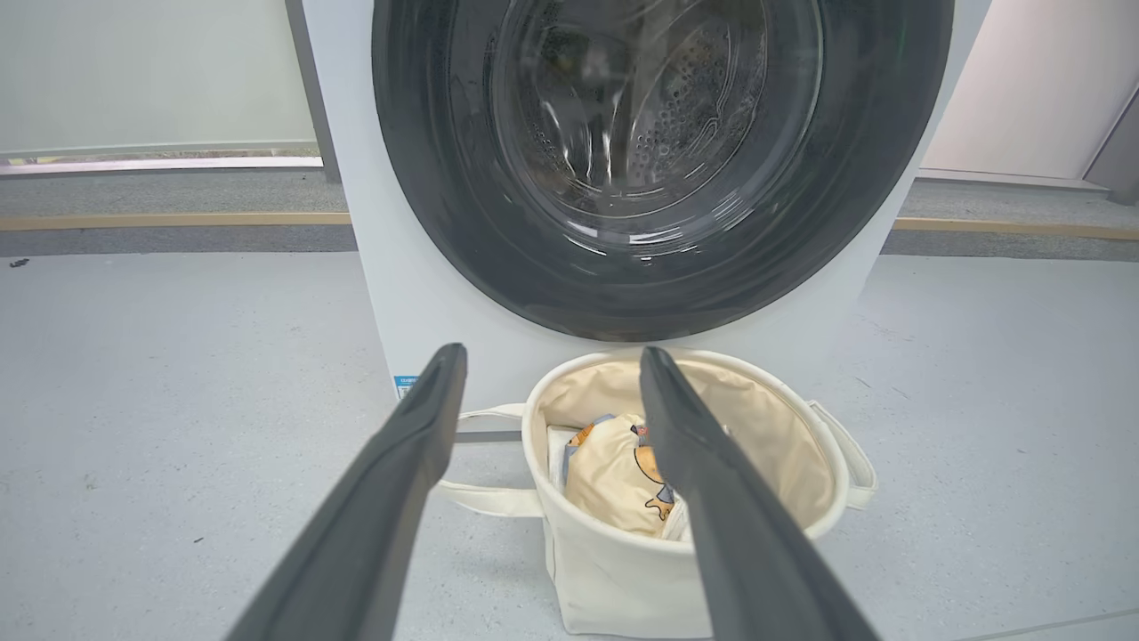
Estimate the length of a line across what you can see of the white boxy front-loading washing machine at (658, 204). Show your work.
Physical size ≈ 59.5 cm
Edges: (349, 204), (900, 204)
Size in pixels = 900 - 349 = 551 px
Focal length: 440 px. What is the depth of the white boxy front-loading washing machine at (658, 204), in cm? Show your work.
Distance = focal length · physical size / size in pixels = 440 · 59.5 / 551 = 47.5 cm
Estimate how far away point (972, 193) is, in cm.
133.4
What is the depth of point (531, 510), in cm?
39.3
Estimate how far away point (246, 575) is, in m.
0.52
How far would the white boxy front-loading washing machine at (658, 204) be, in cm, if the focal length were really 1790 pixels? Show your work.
Distance = focal length · physical size / size in pixels = 1790 · 59.5 / 551 = 193.3 cm
